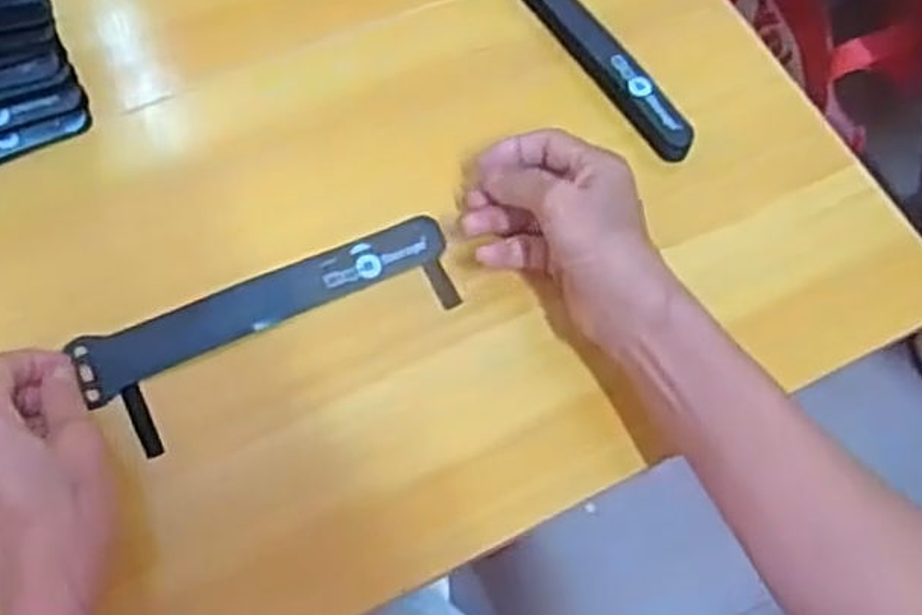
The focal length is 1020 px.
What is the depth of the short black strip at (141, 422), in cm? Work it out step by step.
Endpoints: (128, 386), (156, 458)
Actual span ≈ 3.7 cm
Span in the image = √((156 - 128)² + (458 - 386)²) = 77 px
Depth = focal length × actual span / span in the image = 1020 × 3.7 / 77 = 49.0 cm
